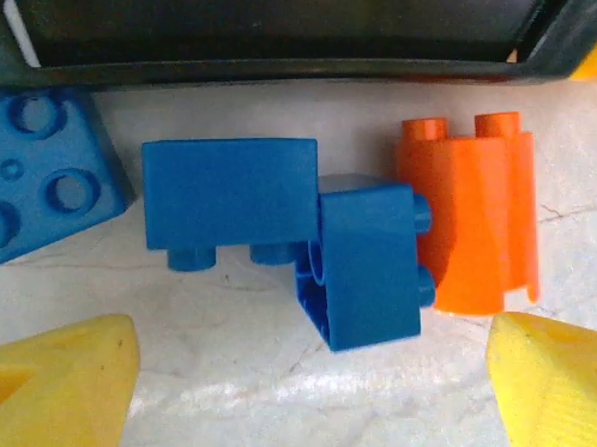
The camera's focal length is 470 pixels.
If this photo were rotated 90 degrees clockwise, would the long blue lego at (215, 192) be above or below the small blue studded plastic brick at (29, 174)?
below
Without any mirroring error, which side of the gripper does the small blue studded plastic brick at (29, 174) show up on in the camera image, left or right?
left
